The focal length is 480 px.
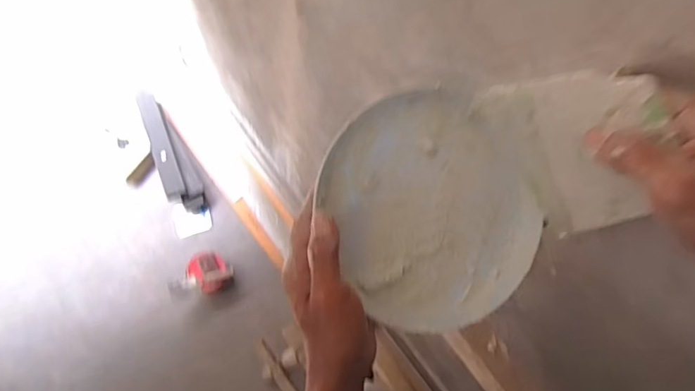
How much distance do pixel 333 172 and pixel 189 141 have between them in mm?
2088

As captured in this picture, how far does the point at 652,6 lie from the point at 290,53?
83.2 centimetres

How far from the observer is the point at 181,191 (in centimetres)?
220.2

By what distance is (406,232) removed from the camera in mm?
368

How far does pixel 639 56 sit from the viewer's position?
392 mm

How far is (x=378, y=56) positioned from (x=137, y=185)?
74.80 inches

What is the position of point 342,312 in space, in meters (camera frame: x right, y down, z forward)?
(-0.003, 0.077, 0.315)

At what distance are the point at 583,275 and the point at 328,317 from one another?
482 millimetres

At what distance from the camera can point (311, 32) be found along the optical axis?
91.6 cm

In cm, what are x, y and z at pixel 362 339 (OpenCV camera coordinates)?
(1.0, 9.9, 32.9)

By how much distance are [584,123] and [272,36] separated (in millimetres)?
975

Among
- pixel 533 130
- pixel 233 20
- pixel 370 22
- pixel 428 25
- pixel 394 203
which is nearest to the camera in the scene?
pixel 533 130

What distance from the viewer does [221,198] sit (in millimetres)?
2299

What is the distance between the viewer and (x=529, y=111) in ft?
1.031

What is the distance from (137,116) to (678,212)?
2478 mm

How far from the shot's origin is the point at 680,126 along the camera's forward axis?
270 millimetres

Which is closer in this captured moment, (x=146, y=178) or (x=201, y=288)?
(x=201, y=288)

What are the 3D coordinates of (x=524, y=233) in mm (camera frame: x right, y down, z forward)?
(138, 30, 383)

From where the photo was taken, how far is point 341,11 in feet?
2.544

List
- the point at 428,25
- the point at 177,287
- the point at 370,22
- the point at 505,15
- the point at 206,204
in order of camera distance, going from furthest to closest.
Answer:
the point at 206,204 > the point at 177,287 > the point at 370,22 > the point at 428,25 > the point at 505,15

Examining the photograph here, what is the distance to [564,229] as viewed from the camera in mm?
358

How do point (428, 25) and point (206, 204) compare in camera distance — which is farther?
point (206, 204)

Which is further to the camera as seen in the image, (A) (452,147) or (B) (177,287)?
(B) (177,287)
